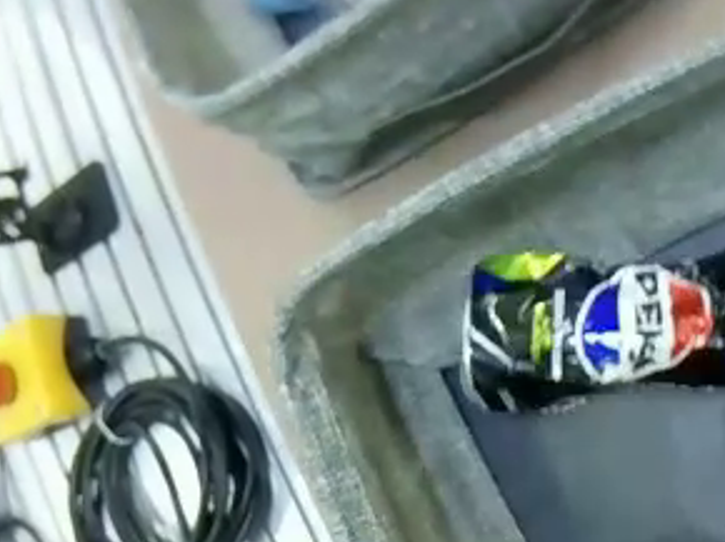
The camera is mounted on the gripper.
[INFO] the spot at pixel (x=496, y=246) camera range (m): 0.35
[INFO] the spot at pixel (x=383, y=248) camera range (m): 0.32
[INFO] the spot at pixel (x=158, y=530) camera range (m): 0.59
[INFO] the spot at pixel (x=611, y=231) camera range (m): 0.34
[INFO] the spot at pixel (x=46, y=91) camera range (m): 0.68
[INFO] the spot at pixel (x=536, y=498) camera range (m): 0.35
